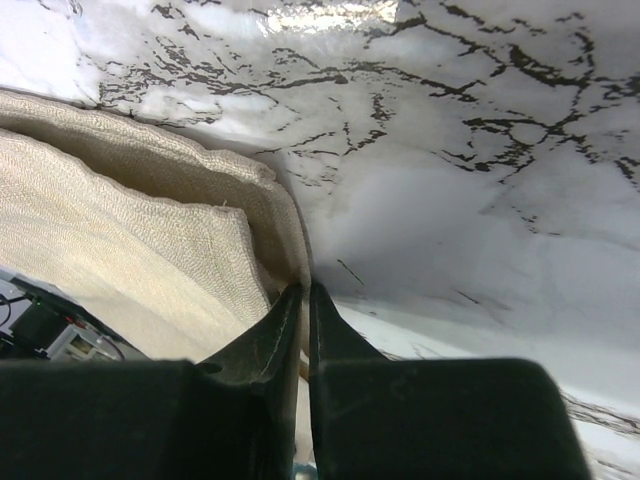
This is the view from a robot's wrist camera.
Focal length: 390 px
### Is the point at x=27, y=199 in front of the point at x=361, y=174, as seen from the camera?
No.

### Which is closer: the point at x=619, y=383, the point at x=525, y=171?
The point at x=525, y=171.

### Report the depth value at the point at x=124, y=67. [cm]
9.8cm.

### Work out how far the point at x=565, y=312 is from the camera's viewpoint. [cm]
9.7cm.

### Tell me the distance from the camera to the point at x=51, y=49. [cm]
10.6cm.

